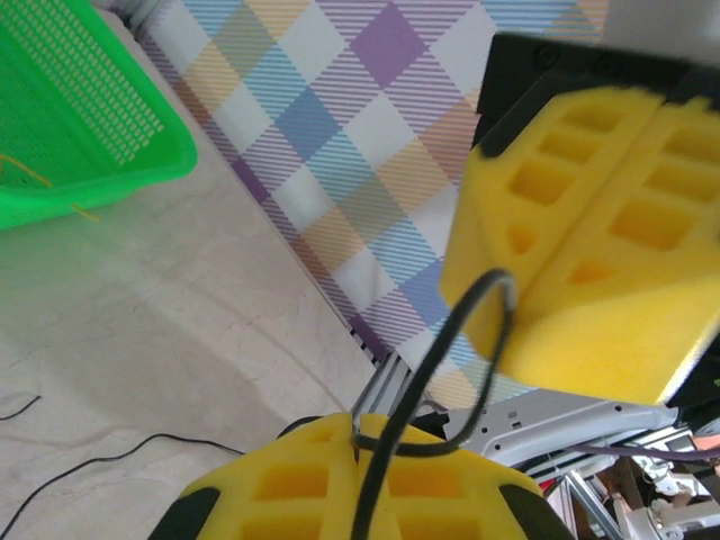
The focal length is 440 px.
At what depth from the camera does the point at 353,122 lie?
27.78 inches

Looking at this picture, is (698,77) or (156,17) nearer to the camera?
(698,77)

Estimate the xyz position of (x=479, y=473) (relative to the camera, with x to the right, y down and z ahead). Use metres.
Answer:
(0.019, 0.031, 0.067)

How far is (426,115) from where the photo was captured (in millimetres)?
669

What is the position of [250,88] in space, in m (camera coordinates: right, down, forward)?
(-0.175, -0.310, 0.745)

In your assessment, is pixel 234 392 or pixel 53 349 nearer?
pixel 53 349

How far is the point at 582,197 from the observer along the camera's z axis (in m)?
0.076

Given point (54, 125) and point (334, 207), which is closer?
point (54, 125)

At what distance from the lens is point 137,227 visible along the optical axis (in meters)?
0.484

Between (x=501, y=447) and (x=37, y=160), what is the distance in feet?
1.698

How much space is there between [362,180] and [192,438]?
474 mm

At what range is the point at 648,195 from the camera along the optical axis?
7.3 cm

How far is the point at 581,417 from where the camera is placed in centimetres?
38.3

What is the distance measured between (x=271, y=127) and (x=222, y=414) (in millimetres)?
501

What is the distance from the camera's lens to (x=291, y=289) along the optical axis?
64.9 cm

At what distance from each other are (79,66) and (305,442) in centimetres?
55.1

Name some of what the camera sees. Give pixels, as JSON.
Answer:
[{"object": "black cable", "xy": [449, 338]}]

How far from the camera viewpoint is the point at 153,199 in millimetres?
529
